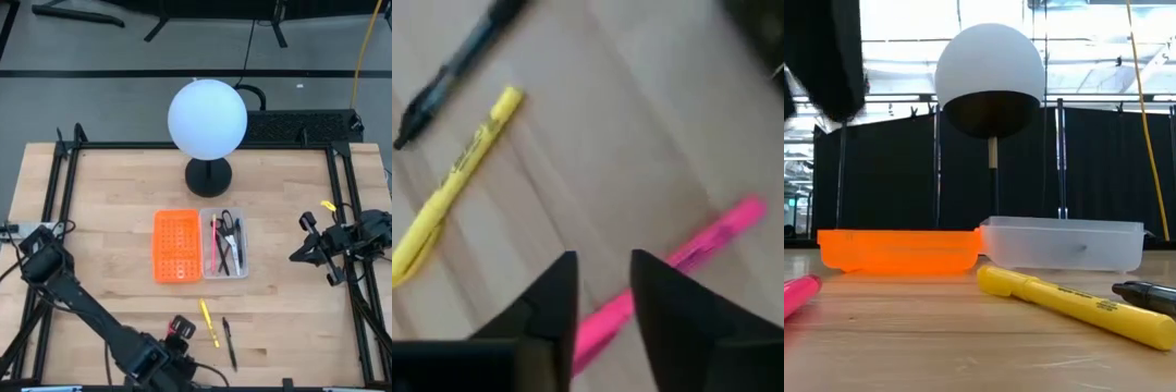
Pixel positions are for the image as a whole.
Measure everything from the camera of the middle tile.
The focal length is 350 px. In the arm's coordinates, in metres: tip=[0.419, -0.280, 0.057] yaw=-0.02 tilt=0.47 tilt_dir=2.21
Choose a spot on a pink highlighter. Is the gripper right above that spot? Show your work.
Pink highlighter: pixel (711, 238)
Spot straight below the gripper: (628, 242)
Offset right in the picture: about 0.037 m
Offset up in the picture: about 0.004 m
Picture right, in the arm's axes = (cos(yaw), sin(yaw)) = (cos(-0.02), sin(-0.02)) = (1.000, -0.020)
Picture up, in the arm's axes = (-sin(yaw), cos(yaw)) = (0.020, 1.000)
Move = offset right * picture right + offset up * picture up = 0.037 * (1.000, -0.020) + 0.004 * (0.020, 1.000) = (0.037, 0.003) m
New position = tip + move = (0.419, -0.280) + (0.037, 0.003) = (0.456, -0.277) m
Distance to move = sqrt(0.037^2 + 0.003^2) = 0.037 m
Lined up (within 0.02 m)? 0.037 >= 0.02, so no
